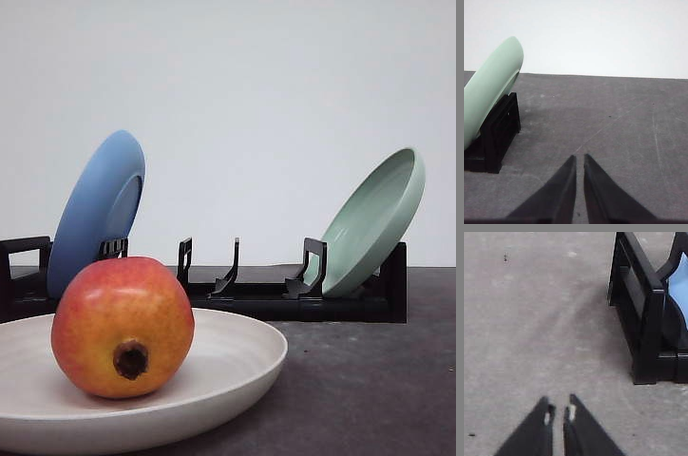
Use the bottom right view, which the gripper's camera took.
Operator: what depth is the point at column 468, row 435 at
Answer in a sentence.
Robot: Along the camera's viewing axis, the point at column 468, row 435 is 25.9 centimetres out.
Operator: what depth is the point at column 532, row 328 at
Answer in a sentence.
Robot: Along the camera's viewing axis, the point at column 532, row 328 is 35.5 centimetres out.
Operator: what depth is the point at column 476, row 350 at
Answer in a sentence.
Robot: Along the camera's viewing axis, the point at column 476, row 350 is 32.6 centimetres out.
